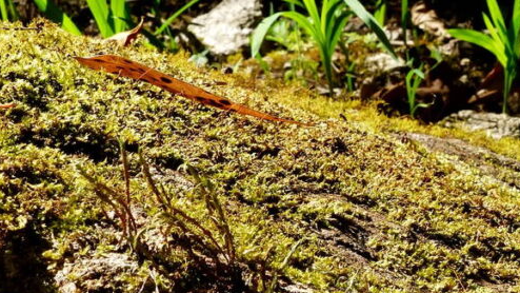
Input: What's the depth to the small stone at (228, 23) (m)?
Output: roughly 0.812 meters
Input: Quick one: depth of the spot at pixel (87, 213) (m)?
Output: roughly 0.393 meters
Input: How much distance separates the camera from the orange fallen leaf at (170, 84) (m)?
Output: roughly 0.478 meters
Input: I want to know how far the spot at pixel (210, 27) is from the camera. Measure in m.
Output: roughly 0.812 meters
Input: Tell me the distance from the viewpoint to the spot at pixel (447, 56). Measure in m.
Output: roughly 0.789 meters
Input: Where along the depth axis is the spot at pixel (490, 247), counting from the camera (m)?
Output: roughly 0.452 meters
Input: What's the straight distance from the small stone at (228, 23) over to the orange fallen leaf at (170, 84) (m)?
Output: roughly 0.352 meters
